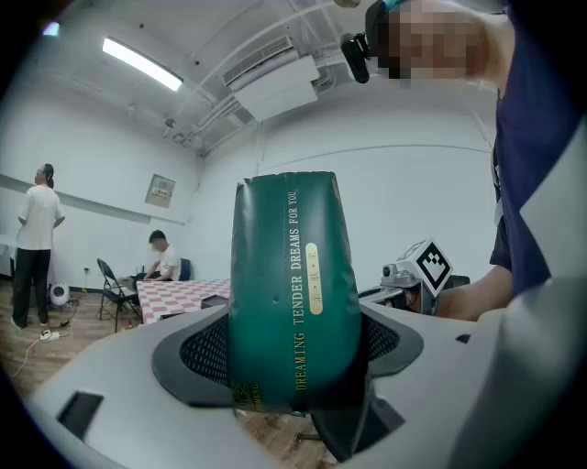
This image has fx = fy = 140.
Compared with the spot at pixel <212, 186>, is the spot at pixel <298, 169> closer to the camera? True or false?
True.
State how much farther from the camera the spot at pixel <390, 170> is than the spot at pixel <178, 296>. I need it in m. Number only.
0.20
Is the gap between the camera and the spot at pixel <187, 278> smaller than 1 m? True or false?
False.
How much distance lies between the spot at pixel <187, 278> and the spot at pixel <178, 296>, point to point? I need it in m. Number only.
1.48
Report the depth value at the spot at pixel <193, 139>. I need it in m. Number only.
2.02
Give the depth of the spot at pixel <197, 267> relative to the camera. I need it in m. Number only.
1.97
